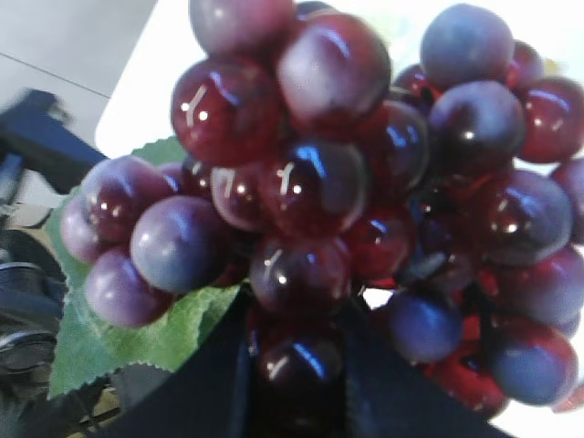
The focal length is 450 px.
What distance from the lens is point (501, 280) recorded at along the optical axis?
10.7 cm

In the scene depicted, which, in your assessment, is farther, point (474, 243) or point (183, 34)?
point (183, 34)

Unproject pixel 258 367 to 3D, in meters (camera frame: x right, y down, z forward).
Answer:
(-0.007, 0.031, 0.084)

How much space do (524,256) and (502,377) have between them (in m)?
0.03

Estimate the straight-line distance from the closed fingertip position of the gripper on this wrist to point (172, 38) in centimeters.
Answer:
64.1

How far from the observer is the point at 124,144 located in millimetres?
706

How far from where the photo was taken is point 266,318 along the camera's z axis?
0.312 ft

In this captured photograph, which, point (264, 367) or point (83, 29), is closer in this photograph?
point (264, 367)

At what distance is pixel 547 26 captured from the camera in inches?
14.45

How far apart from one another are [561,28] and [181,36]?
0.49m

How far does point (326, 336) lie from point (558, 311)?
5.7cm

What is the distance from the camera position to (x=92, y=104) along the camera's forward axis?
40.34 inches

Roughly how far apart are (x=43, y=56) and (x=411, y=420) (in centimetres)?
102.9

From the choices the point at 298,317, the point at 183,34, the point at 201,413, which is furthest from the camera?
the point at 183,34

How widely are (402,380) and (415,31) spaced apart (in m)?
0.42

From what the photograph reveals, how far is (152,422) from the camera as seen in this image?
6.3cm

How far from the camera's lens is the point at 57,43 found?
884 mm

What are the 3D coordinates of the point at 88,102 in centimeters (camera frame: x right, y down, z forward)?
(-46.4, -22.2, 101.6)

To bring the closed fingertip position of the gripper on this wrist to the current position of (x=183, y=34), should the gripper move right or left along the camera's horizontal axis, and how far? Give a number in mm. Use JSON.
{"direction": "left", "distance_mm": 160}

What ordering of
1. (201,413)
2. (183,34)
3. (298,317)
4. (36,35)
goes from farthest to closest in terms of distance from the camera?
(36,35) > (183,34) > (298,317) > (201,413)

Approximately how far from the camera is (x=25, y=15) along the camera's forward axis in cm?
81.7

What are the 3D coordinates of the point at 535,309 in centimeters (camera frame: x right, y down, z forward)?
(5.6, 2.5, 10.5)

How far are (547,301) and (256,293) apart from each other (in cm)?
6.7

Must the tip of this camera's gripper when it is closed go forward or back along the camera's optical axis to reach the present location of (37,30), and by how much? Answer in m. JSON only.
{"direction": "forward", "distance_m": 0.727}

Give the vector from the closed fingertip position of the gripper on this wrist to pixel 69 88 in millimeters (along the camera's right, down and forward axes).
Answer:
(-481, -269, 851)

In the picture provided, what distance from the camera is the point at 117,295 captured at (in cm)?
10.0

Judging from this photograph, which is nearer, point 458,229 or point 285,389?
point 285,389
